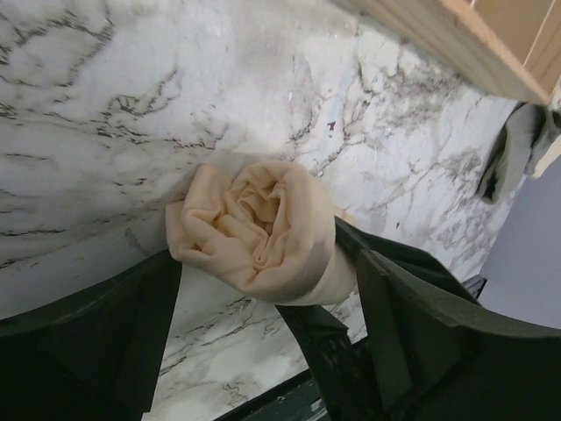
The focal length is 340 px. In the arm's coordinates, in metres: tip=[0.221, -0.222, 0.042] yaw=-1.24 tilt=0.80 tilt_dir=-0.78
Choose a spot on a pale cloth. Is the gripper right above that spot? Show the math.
Pale cloth: at (258, 230)
Where the gripper would land: (224, 226)
Error right in the picture ~ -0.003 m
Error up in the picture ~ 0.016 m
Picture right, in the arm's axes = (cos(yaw), sin(yaw)) = (cos(-1.24), sin(-1.24)) = (0.325, -0.946)
Picture up, in the arm's axes = (-sin(yaw), cos(yaw)) = (0.946, 0.325)
Move = error right * picture right + error up * picture up = -0.003 * (0.325, -0.946) + 0.016 * (0.946, 0.325) = (0.014, 0.008) m
New position = tip + move = (0.221, -0.222) + (0.014, 0.008) = (0.235, -0.214) m
Length of the move = sqrt(0.014**2 + 0.008**2) = 0.016 m
Lined up (within 0.02 m)? 0.016 < 0.02, so yes
